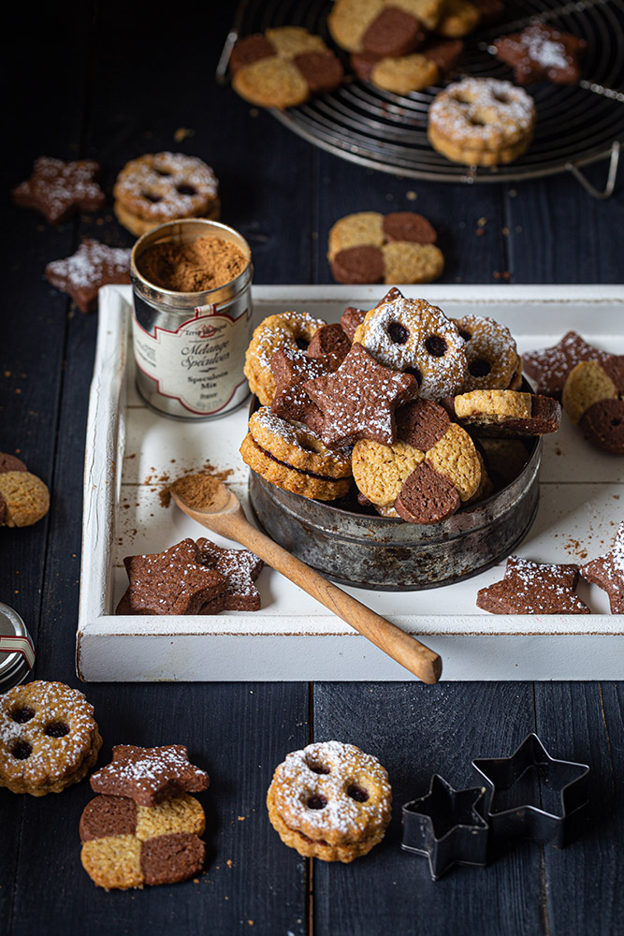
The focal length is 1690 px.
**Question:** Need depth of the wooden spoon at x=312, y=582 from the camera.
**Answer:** Somewhere near 72.7 centimeters.

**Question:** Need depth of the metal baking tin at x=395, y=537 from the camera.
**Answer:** Somewhere near 72.0 centimeters.

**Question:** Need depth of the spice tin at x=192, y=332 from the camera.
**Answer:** Somewhere near 78.3 centimeters.

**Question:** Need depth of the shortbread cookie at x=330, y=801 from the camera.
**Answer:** Somewhere near 68.1 centimeters.

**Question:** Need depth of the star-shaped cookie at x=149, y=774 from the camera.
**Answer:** Somewhere near 69.2 centimeters.

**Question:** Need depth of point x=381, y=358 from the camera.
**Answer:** Somewhere near 70.9 centimeters.

